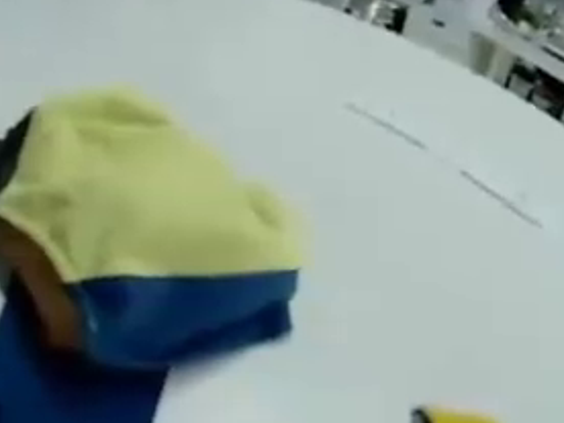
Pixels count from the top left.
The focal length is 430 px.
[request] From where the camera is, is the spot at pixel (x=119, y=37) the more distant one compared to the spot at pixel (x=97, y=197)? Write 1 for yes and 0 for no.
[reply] 1
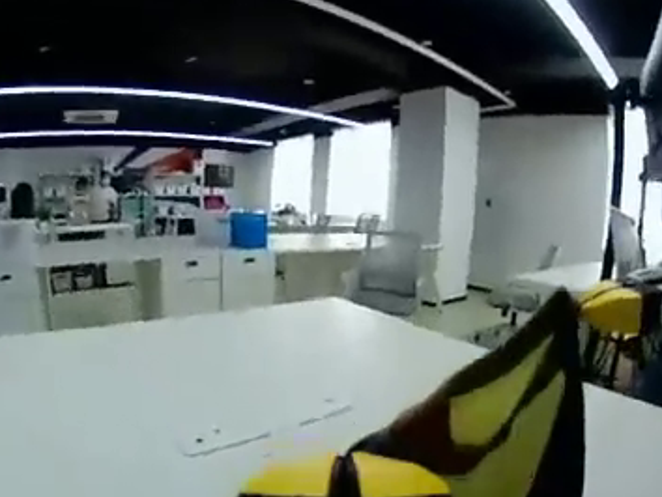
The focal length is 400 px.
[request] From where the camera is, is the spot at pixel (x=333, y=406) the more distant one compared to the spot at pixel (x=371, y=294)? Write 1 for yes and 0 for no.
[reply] 0
